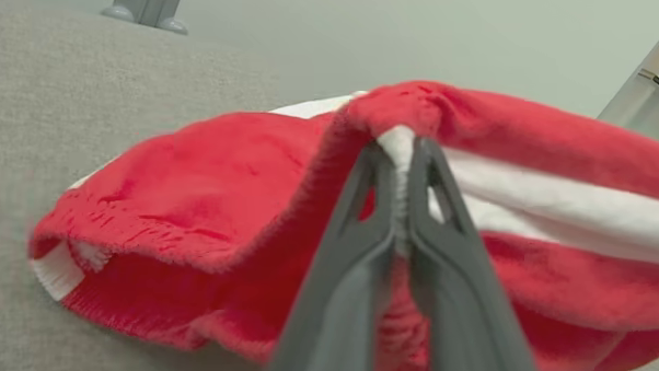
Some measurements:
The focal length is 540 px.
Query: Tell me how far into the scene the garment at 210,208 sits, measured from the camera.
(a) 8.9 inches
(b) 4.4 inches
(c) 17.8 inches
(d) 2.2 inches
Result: (a) 8.9 inches
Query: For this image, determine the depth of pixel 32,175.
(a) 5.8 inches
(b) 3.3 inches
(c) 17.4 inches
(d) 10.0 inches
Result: (d) 10.0 inches
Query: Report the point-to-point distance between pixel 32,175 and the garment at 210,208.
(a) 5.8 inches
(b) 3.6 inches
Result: (b) 3.6 inches
